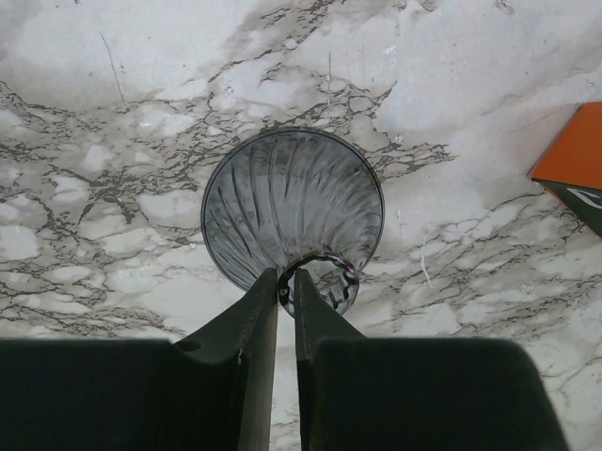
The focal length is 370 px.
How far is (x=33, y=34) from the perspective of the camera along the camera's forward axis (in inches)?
6.89

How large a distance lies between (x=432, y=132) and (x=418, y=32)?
2.15 inches

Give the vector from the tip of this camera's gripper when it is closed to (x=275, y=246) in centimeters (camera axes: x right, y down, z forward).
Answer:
(-1.1, -0.9, 7.6)

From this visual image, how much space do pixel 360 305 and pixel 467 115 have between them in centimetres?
13.6

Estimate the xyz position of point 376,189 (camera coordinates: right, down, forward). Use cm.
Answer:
(4.4, -2.5, 22.2)

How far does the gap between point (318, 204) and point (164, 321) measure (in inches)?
4.86

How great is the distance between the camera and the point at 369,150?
214mm

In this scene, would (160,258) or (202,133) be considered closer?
(202,133)

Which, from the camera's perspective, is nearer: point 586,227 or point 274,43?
point 274,43

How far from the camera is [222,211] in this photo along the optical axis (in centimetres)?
21.4

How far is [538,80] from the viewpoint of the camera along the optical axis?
0.699 feet

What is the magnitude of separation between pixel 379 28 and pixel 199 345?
18.7 cm

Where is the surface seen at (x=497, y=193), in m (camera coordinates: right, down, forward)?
(0.123, -0.024, 0.234)

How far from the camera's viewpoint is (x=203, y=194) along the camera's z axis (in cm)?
21.1

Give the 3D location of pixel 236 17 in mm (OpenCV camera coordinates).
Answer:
(-34, -107, 183)

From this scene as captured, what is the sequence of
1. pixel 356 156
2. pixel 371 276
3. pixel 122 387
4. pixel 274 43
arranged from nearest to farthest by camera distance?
1. pixel 122 387
2. pixel 274 43
3. pixel 356 156
4. pixel 371 276

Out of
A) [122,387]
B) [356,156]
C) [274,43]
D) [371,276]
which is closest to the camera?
[122,387]

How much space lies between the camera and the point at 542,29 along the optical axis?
8.03 inches

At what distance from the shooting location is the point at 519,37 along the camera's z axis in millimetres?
204

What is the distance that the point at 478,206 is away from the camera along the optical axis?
0.773 ft

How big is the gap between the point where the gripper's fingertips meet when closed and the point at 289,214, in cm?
7.5

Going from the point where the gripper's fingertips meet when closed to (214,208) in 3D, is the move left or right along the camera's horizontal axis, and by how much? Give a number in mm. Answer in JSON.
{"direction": "left", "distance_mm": 45}

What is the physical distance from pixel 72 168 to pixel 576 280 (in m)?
0.338

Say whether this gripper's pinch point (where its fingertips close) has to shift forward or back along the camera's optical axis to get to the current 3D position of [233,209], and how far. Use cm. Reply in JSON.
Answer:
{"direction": "forward", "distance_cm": 6.5}

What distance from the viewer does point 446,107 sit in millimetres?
212

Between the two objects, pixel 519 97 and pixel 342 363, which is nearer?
pixel 342 363

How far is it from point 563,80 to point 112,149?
0.856ft
